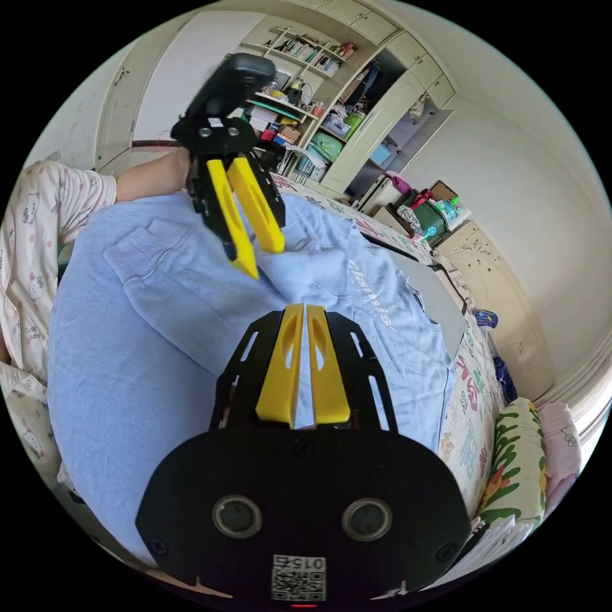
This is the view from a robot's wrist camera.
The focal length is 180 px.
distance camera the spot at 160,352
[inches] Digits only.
5.9
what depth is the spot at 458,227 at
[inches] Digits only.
69.2
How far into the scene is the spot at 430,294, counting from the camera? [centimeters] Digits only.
78.0
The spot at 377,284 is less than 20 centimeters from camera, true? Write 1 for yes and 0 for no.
0
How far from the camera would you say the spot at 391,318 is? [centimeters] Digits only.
41.2
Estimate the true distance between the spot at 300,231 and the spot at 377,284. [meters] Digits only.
0.256
